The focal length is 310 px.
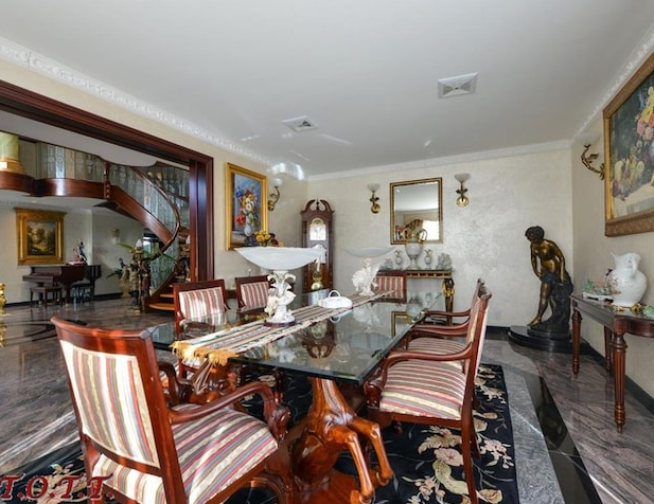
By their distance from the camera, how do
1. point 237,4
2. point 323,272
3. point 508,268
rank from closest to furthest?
point 237,4 < point 508,268 < point 323,272

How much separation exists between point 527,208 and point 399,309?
10.4 feet

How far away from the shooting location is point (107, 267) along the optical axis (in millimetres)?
9440

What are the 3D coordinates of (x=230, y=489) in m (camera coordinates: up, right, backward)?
(-0.74, -0.30, -0.98)

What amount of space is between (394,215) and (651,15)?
3.42 m

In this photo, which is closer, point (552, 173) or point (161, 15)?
point (161, 15)

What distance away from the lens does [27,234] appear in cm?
796

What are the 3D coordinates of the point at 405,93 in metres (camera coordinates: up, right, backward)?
(1.45, 0.72, -2.90)

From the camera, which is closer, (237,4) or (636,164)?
(237,4)

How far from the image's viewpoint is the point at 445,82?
2692 mm

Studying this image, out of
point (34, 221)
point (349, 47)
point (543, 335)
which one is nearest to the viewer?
point (349, 47)

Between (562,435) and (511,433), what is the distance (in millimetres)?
298

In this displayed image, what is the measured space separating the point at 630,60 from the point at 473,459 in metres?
3.10

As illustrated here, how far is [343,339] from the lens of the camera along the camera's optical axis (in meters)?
1.60

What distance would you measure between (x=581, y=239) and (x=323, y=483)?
13.5 feet

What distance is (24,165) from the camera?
260 inches

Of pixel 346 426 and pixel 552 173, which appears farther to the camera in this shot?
pixel 552 173

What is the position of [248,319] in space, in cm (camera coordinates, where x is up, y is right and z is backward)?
(-44, -51, -205)

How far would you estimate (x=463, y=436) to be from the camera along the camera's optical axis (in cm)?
138

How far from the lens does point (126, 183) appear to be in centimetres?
702

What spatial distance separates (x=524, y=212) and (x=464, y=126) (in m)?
1.65

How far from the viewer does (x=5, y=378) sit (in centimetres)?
296

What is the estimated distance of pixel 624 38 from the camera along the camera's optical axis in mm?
2208
